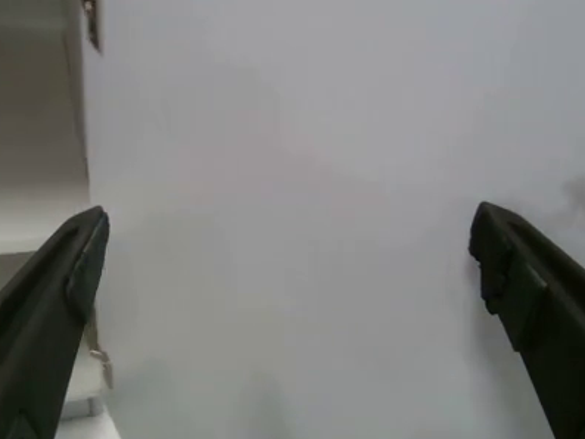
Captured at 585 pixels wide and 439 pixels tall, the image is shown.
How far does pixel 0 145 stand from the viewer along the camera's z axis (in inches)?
20.04

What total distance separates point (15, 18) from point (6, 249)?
0.48 m

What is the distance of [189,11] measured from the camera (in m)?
0.20

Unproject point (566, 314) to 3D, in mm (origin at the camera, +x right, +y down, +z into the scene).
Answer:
(49, 17, 89)

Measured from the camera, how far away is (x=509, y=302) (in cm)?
10.7

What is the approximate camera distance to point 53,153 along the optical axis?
518mm

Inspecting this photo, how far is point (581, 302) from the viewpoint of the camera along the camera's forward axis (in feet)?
0.30

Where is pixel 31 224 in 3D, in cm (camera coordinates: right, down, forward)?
(-25.0, 0.5, 44.2)

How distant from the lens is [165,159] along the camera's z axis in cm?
26.0

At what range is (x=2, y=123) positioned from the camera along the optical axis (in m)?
0.54

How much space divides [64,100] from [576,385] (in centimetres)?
63.9

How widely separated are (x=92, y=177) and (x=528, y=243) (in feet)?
1.18

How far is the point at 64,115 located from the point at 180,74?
0.42 m

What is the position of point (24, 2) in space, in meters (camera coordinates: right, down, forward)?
(-0.424, -0.344, 0.735)

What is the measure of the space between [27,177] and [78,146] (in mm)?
74

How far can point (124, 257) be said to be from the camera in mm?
371

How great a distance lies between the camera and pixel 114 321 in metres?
0.46

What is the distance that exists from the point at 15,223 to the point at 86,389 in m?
0.29
